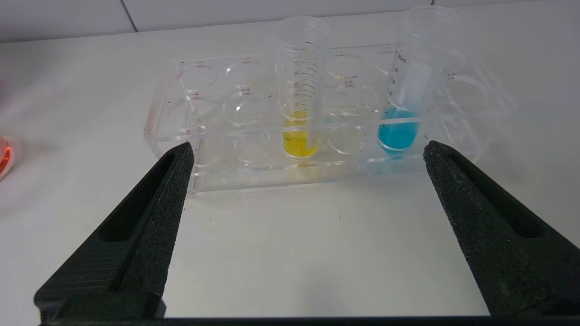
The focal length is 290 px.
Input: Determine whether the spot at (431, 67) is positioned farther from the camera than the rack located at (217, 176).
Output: nope
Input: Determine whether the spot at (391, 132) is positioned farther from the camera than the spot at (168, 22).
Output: nope
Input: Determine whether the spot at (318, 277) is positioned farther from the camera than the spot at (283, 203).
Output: nope
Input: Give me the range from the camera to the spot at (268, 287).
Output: 204 millimetres
